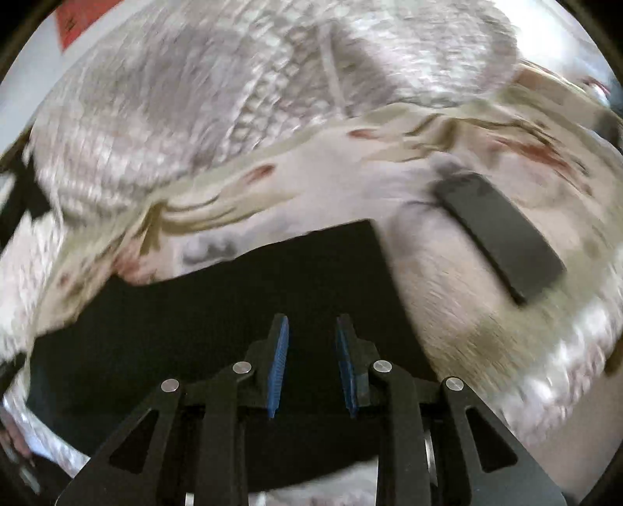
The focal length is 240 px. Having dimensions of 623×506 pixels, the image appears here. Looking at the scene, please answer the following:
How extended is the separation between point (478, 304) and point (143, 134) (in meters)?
0.623

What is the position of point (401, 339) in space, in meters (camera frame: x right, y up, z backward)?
(0.059, -0.050, -0.140)

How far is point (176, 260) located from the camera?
262 mm

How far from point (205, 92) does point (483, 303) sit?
1.717ft

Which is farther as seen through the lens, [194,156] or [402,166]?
[194,156]

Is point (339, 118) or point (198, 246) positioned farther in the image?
point (339, 118)

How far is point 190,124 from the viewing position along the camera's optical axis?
38.5cm

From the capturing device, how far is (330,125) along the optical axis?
37.9cm

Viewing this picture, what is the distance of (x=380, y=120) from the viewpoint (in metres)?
0.371

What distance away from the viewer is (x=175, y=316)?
0.180 meters

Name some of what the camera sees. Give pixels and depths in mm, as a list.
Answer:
- floral sheet [331, 182]: 287 mm

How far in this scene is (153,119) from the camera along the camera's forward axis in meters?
0.366

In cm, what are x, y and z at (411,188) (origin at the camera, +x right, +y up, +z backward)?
(11.0, 7.8, -23.4)

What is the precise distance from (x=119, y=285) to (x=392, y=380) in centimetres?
30.9

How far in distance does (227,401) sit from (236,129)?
48.7cm

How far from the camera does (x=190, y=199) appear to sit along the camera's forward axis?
0.364 m

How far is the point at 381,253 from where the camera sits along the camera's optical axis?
181 mm

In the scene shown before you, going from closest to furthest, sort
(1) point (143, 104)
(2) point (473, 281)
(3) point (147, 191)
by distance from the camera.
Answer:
1. (2) point (473, 281)
2. (1) point (143, 104)
3. (3) point (147, 191)
